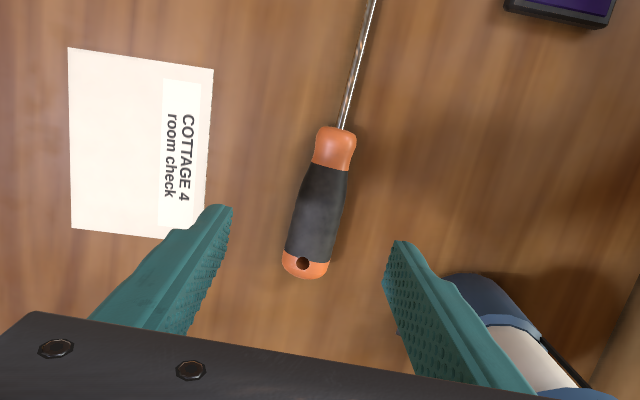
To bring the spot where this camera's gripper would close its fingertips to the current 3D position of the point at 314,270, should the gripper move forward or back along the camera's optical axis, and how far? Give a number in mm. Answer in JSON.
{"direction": "forward", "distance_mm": 73}

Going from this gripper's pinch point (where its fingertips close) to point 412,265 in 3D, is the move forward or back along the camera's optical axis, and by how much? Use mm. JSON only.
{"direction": "back", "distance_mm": 26}

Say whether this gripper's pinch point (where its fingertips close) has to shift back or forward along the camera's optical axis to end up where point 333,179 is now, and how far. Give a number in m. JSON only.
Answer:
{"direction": "forward", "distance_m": 0.063}

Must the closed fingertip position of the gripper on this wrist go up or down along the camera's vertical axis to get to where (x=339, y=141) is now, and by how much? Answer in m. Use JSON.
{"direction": "up", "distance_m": 0.058}

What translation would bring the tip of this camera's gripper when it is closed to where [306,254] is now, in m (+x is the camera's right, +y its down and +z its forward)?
(-0.004, 0.013, 0.071)

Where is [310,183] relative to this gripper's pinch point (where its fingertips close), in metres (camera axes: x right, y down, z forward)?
(-0.001, -0.032, 0.065)

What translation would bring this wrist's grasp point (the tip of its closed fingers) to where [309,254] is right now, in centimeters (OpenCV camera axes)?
(-0.2, 1.3, 7.1)

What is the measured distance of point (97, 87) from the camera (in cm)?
25.2

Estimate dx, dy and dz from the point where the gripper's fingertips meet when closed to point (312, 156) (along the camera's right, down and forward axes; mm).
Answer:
(0, -51, 85)

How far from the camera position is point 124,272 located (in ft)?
0.948

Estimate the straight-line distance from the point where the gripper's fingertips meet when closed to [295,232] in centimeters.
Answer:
7.2

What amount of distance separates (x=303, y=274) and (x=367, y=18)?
16.4 centimetres

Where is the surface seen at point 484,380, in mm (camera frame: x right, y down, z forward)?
(40, 44, 96)

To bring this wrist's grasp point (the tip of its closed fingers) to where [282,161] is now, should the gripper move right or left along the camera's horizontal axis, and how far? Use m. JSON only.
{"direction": "left", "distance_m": 0.021}

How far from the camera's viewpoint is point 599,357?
1.054ft

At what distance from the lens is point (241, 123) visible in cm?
26.2

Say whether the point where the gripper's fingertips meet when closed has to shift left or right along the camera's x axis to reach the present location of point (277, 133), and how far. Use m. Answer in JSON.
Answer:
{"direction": "left", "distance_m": 0.024}

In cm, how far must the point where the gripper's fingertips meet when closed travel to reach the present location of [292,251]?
7.5

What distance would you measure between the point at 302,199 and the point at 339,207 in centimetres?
2.4

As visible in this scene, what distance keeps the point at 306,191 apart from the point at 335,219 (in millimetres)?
26
